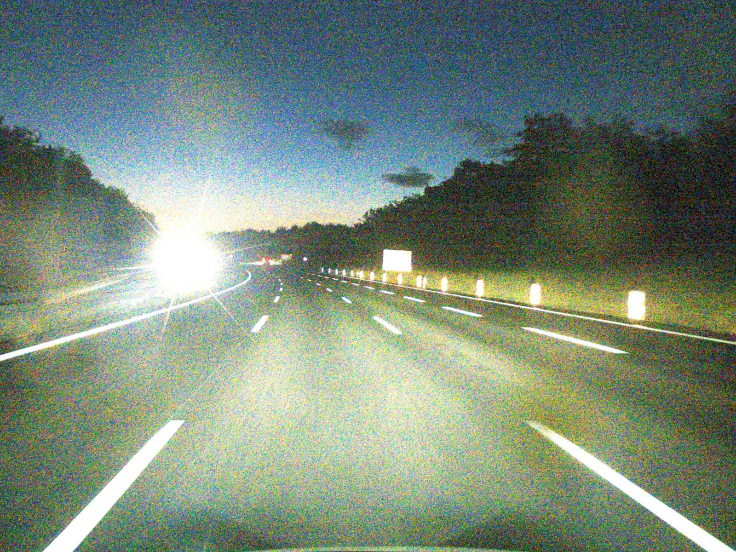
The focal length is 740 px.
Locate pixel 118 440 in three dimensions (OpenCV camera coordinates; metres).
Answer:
(-2.28, 1.43, 6.75)

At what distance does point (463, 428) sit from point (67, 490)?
12.6 ft

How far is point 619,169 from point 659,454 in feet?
133

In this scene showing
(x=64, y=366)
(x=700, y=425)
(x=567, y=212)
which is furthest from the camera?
(x=567, y=212)

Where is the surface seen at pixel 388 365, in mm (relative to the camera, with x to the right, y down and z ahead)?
(338, 1409, 12260)

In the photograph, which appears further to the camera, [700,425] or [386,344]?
[386,344]

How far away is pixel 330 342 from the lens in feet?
53.1

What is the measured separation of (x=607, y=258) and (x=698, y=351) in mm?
26259

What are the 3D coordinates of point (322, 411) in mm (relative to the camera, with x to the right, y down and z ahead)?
(-509, 1425, 8229)

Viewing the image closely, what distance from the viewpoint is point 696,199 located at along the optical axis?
3183 centimetres

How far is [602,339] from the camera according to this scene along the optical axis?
17456mm

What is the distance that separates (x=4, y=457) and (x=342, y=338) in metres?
11.4

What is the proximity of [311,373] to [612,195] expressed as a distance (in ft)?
112

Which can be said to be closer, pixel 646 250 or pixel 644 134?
pixel 646 250

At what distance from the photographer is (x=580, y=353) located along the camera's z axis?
14.5 metres

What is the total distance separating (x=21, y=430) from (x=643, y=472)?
5.59 meters

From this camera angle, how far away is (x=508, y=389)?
9918 millimetres

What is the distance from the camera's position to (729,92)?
33288 mm

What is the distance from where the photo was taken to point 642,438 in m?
7.04

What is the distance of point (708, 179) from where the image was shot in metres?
31.5

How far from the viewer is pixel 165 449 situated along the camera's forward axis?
20.9 ft

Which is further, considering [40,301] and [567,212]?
[567,212]

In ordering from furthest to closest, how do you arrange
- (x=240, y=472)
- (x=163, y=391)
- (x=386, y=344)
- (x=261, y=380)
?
(x=386, y=344)
(x=261, y=380)
(x=163, y=391)
(x=240, y=472)
